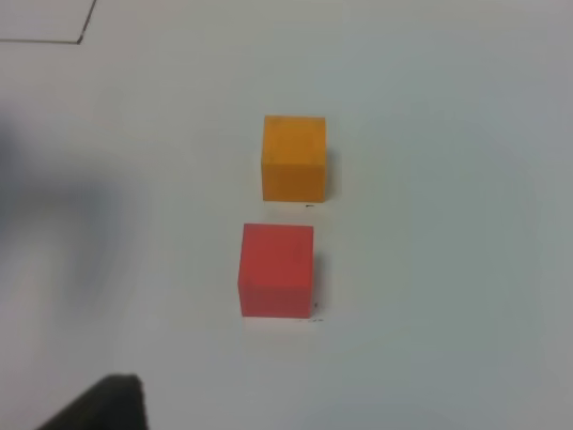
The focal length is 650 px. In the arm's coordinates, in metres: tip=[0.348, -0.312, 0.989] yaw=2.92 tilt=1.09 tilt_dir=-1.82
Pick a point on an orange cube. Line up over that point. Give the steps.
Orange cube: pixel (294, 158)
Going straight down, the gripper lands: below the picture
Offset right in the picture ~ -0.016 m
Offset up in the picture ~ 0.247 m
Picture right, in the arm's axes = (cos(yaw), sin(yaw)) = (cos(2.92), sin(2.92)) = (-0.976, 0.220)
Picture up, in the arm's axes = (-sin(yaw), cos(yaw)) = (-0.220, -0.976)
Move = offset right * picture right + offset up * picture up = -0.016 * (-0.976, 0.220) + 0.247 * (-0.220, -0.976) = (-0.039, -0.245) m
Goal = tip + move = (0.348, -0.312) + (-0.039, -0.245) = (0.309, -0.557) m
Distance to move = sqrt((-0.039)**2 + (-0.245)**2) = 0.248 m
Lined up already (within 0.02 m)? 0.248 >= 0.02, so no
